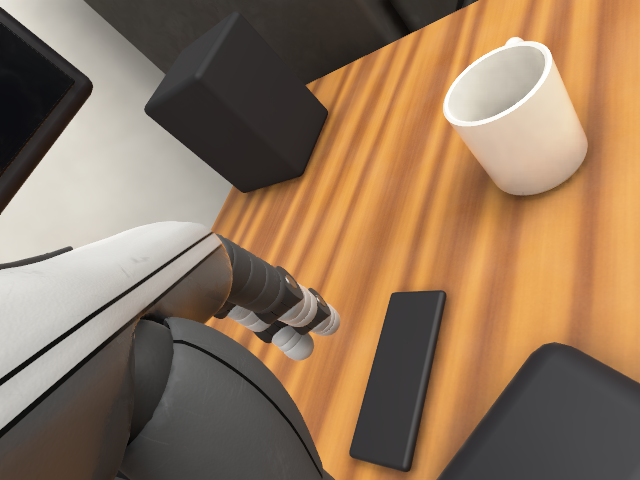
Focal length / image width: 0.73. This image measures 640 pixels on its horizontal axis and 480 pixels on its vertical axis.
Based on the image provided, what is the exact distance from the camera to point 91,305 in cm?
7.4

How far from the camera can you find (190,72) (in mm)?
523

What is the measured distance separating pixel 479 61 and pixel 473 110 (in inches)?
1.43

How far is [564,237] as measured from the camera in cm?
32.2

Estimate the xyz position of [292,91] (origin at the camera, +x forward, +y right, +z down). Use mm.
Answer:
(606, -35, -190)

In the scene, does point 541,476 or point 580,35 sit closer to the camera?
point 541,476

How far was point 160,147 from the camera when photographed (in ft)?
3.38

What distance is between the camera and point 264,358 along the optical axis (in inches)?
17.99

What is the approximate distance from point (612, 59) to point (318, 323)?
35.1 centimetres

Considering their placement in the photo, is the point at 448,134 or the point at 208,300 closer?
the point at 208,300

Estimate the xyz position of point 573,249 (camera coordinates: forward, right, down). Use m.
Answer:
(0.313, 0.168, 0.006)

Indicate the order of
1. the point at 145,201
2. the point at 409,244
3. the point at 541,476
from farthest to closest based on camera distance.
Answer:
the point at 145,201
the point at 409,244
the point at 541,476

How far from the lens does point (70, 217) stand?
0.88 metres

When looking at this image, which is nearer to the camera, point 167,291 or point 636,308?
point 167,291

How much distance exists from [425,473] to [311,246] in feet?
0.88

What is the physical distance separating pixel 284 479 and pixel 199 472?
1.6 cm

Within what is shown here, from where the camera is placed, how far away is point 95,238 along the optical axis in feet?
2.98

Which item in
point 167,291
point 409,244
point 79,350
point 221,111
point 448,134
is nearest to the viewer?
point 79,350

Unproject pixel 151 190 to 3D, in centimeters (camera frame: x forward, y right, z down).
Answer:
(100.4, -35.8, -10.5)

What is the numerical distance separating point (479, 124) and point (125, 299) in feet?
0.92

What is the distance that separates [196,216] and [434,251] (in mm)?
783

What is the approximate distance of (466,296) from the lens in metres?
0.35

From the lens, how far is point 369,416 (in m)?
0.33
